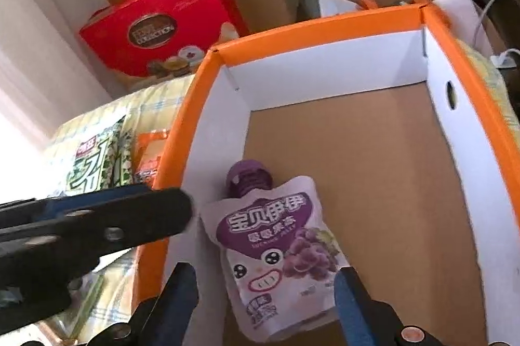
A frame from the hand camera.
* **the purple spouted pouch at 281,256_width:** 66 millimeters
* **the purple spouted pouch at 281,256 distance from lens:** 174 millimeters
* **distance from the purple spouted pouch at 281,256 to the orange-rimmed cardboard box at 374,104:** 150 millimeters
